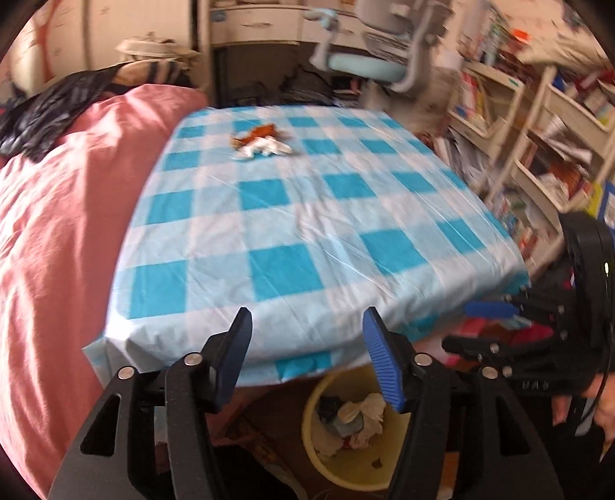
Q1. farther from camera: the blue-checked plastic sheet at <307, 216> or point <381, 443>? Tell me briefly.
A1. Point <381, 443> is further away.

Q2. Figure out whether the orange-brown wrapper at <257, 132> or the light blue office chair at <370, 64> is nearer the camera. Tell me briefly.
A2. The closer one is the orange-brown wrapper.

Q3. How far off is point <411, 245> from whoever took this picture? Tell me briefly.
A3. Point <411, 245> sits about 23.4 centimetres away.

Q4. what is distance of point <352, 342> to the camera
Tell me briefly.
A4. Somewhere near 18.7 centimetres.

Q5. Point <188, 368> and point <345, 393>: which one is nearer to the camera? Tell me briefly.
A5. Point <188, 368> sits closer.

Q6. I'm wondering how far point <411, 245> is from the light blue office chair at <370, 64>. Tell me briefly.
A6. approx 71.5 centimetres

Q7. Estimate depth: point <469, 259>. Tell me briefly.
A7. I'd say 22.5 centimetres.

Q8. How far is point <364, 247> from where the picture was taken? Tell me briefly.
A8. It's about 22.6 centimetres away.

